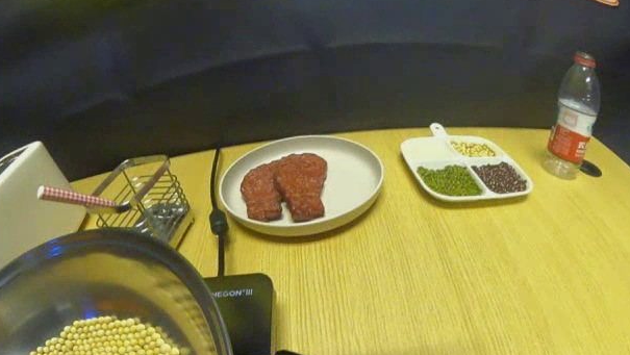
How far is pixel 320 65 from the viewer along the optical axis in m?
0.500

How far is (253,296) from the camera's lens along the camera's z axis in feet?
0.818

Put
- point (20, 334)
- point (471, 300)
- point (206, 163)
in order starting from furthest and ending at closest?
point (206, 163)
point (471, 300)
point (20, 334)

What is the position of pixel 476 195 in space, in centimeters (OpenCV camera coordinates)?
(20.1, 1.4, 38.3)

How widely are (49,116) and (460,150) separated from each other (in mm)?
695

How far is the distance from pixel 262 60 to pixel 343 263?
36.1 centimetres

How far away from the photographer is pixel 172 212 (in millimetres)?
386

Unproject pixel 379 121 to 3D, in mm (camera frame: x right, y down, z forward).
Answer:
(111, -114, 567)

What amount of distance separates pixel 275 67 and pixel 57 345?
19.23 inches

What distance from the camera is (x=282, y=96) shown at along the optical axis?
52.7cm

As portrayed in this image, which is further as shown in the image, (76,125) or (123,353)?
(76,125)

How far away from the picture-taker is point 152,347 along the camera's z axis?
18.0cm

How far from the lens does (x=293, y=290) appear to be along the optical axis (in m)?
0.307

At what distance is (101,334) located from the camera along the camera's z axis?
0.618ft

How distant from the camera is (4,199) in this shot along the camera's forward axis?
0.865ft

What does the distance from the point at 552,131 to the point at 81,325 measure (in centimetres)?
63.9

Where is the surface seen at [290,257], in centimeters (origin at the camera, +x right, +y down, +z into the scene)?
(-2.7, 9.7, 34.7)

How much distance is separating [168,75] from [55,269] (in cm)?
37.8

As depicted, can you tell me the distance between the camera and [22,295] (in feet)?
0.597

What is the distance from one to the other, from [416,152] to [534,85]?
12.18 inches

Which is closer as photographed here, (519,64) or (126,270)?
(126,270)

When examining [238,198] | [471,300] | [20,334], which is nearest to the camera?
[20,334]

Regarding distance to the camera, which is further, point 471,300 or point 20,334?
point 471,300
